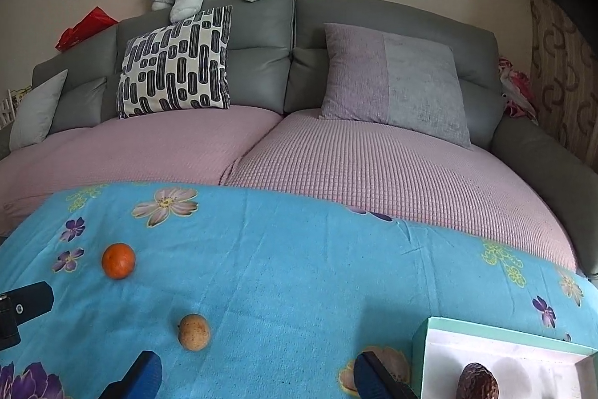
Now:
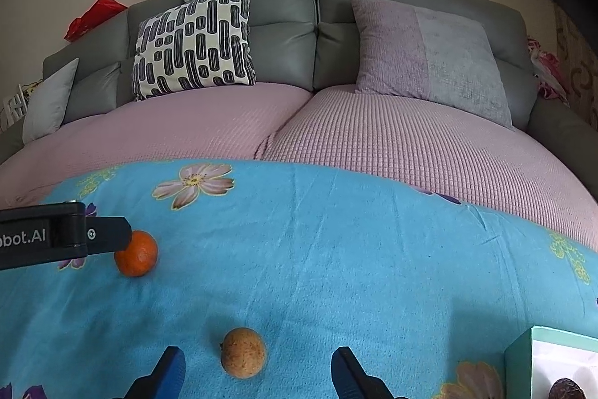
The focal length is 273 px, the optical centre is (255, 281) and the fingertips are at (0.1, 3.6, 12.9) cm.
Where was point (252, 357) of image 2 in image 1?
[199, 333]
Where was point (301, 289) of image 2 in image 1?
[240, 289]
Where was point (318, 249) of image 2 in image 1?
[256, 259]
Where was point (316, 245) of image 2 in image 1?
[255, 256]
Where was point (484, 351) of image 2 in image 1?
[392, 339]
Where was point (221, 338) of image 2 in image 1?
[179, 321]
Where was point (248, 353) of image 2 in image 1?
[196, 330]
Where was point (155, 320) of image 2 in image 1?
[132, 310]
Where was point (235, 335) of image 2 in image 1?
[187, 318]
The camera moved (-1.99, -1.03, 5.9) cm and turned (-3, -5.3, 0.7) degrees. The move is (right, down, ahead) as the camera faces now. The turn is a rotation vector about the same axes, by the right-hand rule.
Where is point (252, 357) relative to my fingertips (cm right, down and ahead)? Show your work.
Match in image 1: (199, 333)
Lens distortion: small
Without the rotation = (199, 333) rotated by (3, 5.3, -0.7) degrees = (226, 318)
Parallax in y = 318 - 357 = -39 px
Pixels from centre = 318 - 281 = 37 px
Depth = (focal length * move down - pixels from centre * move ahead) / parallax = (273 * (-1.03) - 37 * 5.9) / (-39) = (-281.19 - 218.3) / (-39) = -499.49 / (-39) = 12.8 cm
Right of the camera = (x - centre x) * depth / focal length = (252 - 255) * 12.8 / 273 = -0.1 cm
Down from the camera = (y - centre y) * depth / focal length = (357 - 281) * 12.8 / 273 = 3.6 cm
From the fingertips = (right, down, depth) - fingertips = (-0.1, 3.6, 12.8) - (0.1, 3.6, 12.9) = (-0.2, 0.0, -0.1) cm
Between the fingers? yes
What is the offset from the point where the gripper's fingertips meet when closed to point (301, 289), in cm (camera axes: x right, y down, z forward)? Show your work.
Match in image 1: (240, 289)
Lens distortion: small
Without the rotation = (240, 289) rotated by (3, 5.3, -0.7) degrees = (265, 275)
Parallax in x = 265 - 301 = -36 px
Pixels from centre = 265 - 255 = 10 px
Depth = (focal length * move right - pixels from centre * move ahead) / parallax = (273 * (-1.99) - 10 * 5.9) / (-36) = (-543.27 - 59) / (-36) = -602.27 / (-36) = 16.7 cm
Right of the camera = (x - centre x) * depth / focal length = (301 - 255) * 16.7 / 273 = 2.8 cm
Down from the camera = (y - centre y) * depth / focal length = (289 - 281) * 16.7 / 273 = 0.5 cm
From the fingertips = (right, down, depth) - fingertips = (2.8, 0.5, 16.7) - (0.1, 3.6, 12.9) = (2.7, -3.1, 3.8) cm
Between the fingers? no
